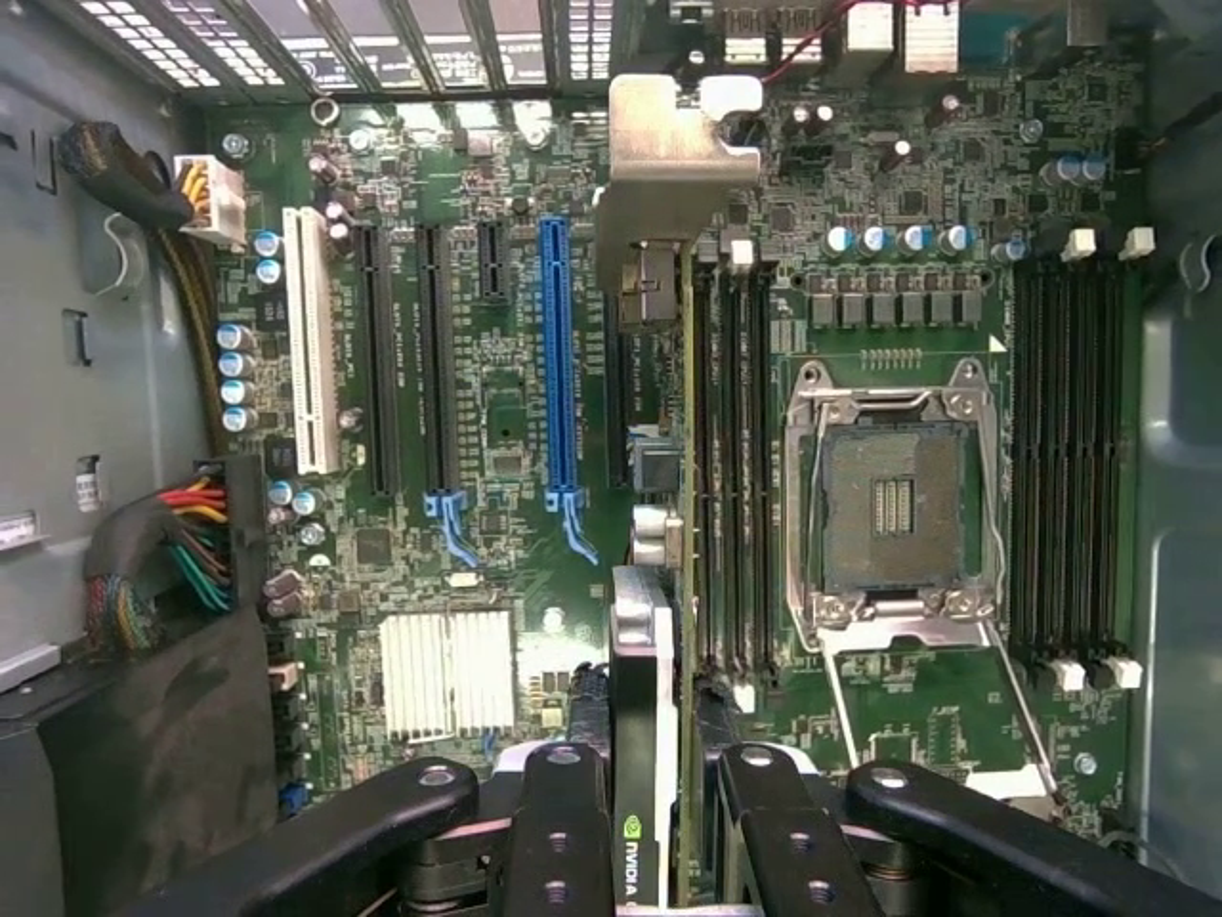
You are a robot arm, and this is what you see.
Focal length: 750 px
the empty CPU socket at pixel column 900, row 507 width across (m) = 0.076
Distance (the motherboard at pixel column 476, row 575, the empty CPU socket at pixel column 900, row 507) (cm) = 15.3
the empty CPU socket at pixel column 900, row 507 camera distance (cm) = 26.8
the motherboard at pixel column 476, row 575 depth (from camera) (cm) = 26.5
